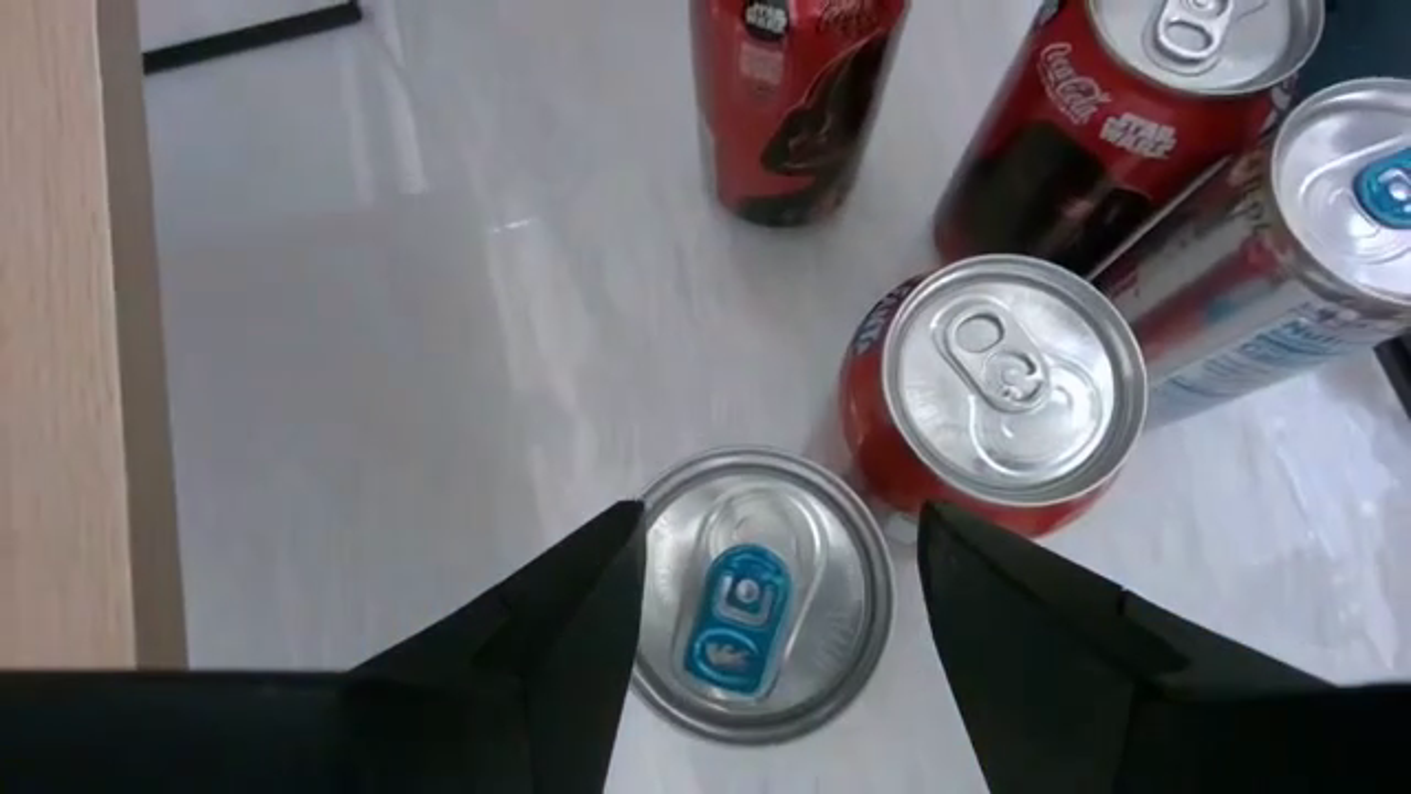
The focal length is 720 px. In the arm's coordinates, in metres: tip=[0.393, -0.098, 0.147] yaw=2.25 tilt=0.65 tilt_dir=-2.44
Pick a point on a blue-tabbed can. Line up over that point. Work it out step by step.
Blue-tabbed can: at (752, 594)
Spot straight below the gripper: (771, 541)
Error right in the image ≈ -0.003 m
Error up in the image ≈ -0.009 m
Image right, in the arm's axes = (cos(yaw), sin(yaw)) = (cos(2.25), sin(2.25)) = (-0.628, 0.778)
Image up, in the arm's axes = (-sin(yaw), cos(yaw)) = (-0.778, -0.628)
Move = error right × image right + error up × image up = -0.003 × (-0.628, 0.778) + (-0.009) × (-0.778, -0.628) = (0.009, 0.003) m
Target = tip + move = (0.393, -0.098) + (0.009, 0.003) = (0.402, -0.095) m
Length of the move = √(0.009² + 0.003²) = 0.009 m
Lined up to begin with (within 0.02 m)? 0.009 < 0.02, so yes
